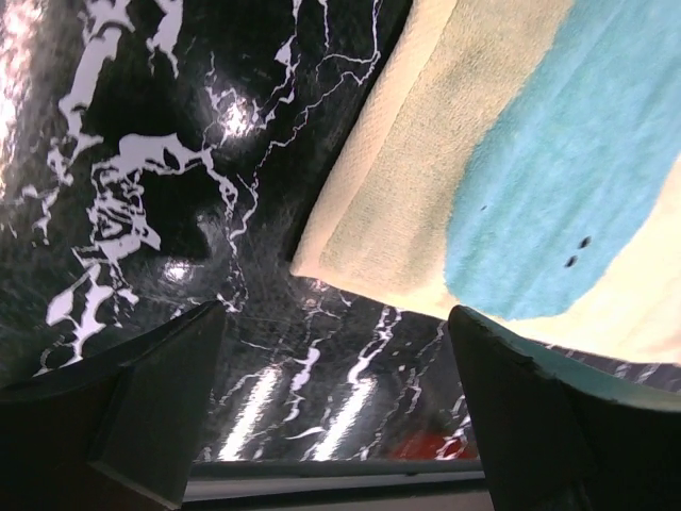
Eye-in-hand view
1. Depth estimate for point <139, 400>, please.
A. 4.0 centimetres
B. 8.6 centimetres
B
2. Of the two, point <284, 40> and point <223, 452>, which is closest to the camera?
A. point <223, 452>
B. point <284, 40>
B
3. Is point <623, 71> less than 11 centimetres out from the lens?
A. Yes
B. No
B
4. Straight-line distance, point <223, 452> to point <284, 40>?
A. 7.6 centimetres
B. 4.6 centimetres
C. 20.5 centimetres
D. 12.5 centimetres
C
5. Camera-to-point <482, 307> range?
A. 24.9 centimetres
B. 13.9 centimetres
A
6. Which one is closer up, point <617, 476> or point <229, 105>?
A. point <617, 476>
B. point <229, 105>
A
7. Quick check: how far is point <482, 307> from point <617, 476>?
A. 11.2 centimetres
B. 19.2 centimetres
B
